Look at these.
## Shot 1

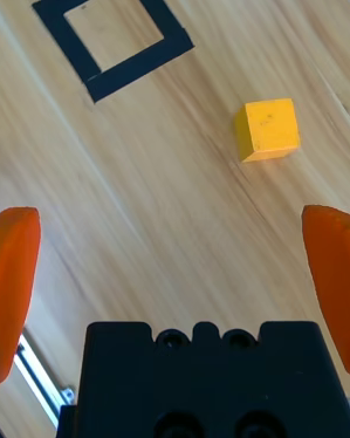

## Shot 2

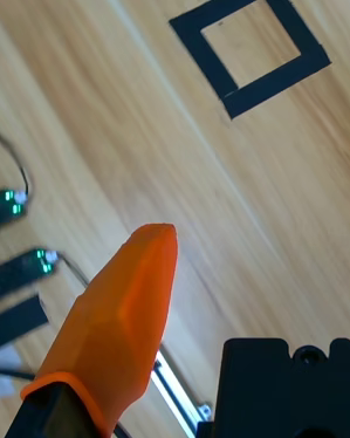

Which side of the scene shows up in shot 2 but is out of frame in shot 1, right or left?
left
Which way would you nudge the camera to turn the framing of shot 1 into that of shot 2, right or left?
left
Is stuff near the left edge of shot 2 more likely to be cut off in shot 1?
yes
